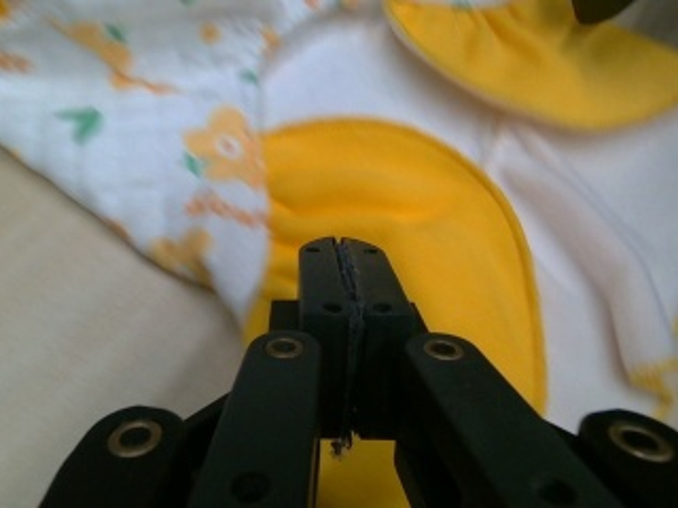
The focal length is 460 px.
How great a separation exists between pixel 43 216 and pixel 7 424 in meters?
0.06

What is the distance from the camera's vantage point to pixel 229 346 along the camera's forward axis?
12.1 centimetres

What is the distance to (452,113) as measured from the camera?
0.18m

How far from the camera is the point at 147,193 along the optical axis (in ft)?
0.40

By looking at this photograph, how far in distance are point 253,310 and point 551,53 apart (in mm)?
178

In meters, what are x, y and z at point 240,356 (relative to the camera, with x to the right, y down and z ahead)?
(-0.026, 0.027, 0.120)

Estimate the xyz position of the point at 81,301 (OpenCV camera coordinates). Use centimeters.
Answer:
(-7.1, 1.3, 12.0)

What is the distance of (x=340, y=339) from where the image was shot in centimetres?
7.7

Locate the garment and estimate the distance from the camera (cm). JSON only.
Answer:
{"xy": [399, 191], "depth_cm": 12.6}

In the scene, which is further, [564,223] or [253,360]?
[564,223]

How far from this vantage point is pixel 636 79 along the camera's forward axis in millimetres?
208

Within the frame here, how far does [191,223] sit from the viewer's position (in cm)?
11.8

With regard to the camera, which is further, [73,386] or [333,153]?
[333,153]

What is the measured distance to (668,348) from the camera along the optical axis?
0.15 metres

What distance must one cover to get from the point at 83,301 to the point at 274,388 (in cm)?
8.5

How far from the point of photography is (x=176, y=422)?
0.194 feet

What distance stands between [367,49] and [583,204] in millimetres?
101

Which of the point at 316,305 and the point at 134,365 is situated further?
the point at 134,365
